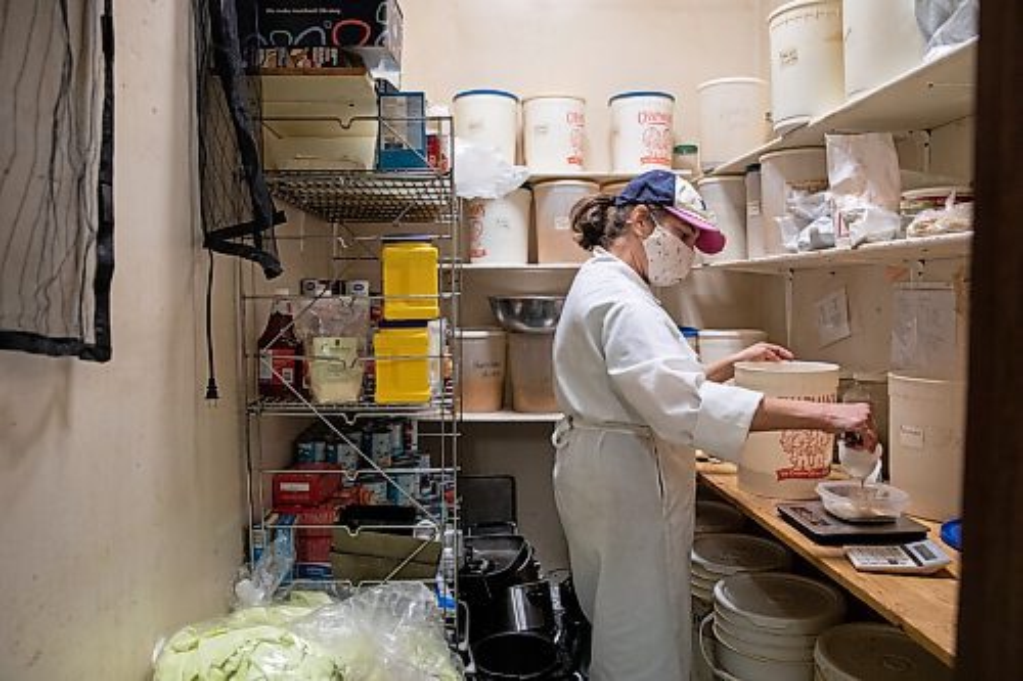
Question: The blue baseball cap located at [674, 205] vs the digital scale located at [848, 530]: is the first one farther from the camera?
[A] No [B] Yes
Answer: [B]

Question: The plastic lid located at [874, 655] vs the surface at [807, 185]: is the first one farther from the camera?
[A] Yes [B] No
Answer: [B]

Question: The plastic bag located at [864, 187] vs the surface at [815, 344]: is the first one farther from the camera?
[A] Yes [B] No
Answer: [B]

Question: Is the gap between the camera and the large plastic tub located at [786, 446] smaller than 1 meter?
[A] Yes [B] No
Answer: [B]

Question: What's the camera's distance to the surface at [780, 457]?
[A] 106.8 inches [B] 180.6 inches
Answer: [A]

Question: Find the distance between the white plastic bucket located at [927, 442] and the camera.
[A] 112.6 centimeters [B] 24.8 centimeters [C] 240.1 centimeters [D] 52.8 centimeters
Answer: [C]

